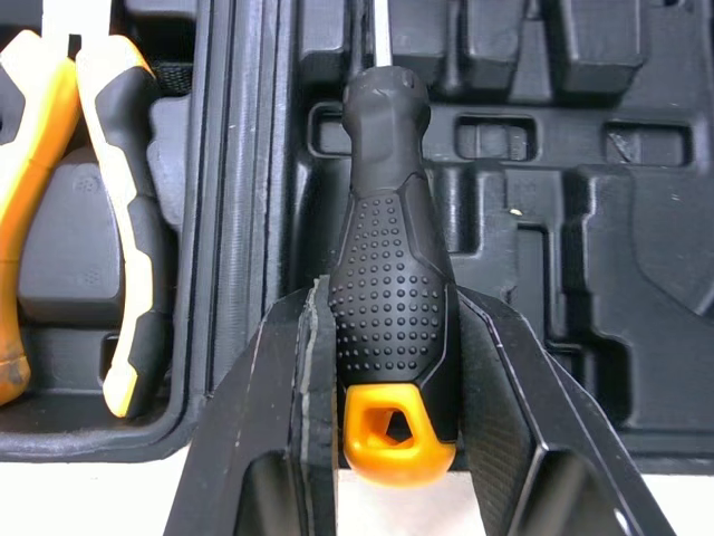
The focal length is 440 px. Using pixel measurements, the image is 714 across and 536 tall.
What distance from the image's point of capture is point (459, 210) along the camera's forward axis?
0.120 meters

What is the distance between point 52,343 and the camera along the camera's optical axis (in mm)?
124

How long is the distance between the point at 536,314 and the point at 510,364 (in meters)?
0.066

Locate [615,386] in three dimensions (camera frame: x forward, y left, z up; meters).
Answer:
(0.118, -0.070, -0.033)

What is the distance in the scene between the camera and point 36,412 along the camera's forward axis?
11.5 centimetres

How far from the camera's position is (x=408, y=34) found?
123mm

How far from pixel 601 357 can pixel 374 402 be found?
3.16 inches

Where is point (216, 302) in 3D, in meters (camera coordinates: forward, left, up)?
(0.110, 0.035, -0.009)

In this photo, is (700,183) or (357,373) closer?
(357,373)

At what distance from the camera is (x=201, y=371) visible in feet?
0.348

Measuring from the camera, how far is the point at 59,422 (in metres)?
0.110

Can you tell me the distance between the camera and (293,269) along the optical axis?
0.375 ft

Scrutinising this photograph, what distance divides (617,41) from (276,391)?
0.132m

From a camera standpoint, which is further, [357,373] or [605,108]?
[605,108]

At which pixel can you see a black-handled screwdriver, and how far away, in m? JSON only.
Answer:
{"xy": [392, 268], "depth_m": 0.078}

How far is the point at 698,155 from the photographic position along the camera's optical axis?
4.94 inches
